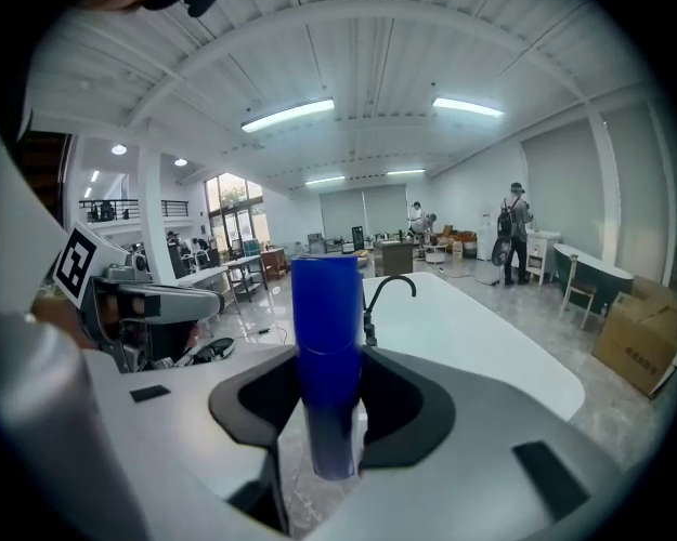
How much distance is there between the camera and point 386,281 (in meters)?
0.822

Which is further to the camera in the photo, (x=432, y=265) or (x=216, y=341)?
(x=432, y=265)

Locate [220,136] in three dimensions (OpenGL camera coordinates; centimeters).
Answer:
(-187.9, 212.3, -179.1)

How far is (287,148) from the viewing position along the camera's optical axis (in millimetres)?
2775

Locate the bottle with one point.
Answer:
[327,351]

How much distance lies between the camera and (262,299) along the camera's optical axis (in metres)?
2.933

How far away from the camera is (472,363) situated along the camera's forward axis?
47.1cm

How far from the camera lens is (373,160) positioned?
3918 millimetres

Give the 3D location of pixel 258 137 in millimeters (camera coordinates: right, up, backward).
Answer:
(-1382, 2287, -2166)

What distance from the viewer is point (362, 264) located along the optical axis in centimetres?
411.8

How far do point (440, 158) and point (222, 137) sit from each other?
510.5 cm

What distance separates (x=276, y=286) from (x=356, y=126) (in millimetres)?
3553

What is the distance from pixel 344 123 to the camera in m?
2.164

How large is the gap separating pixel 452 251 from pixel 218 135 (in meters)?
5.727

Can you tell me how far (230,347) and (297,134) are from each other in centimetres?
340.6

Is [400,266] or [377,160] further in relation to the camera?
[377,160]

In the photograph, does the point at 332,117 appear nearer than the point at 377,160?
Yes

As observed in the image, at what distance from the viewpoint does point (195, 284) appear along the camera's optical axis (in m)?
1.638
